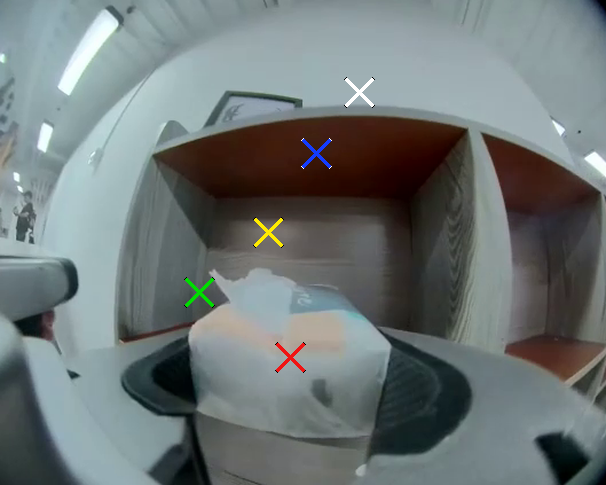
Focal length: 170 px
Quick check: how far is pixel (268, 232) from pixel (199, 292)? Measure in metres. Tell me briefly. Just about 0.143 m.
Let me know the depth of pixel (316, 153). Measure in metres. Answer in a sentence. I'd say 0.151 m.
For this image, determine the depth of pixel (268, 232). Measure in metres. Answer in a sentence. Pixel (268, 232) sits about 0.238 m away.
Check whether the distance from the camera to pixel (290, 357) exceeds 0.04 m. Yes
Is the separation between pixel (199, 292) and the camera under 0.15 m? No
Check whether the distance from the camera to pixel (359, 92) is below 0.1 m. No
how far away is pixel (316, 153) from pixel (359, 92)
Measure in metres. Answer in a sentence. That's roughly 0.272 m.
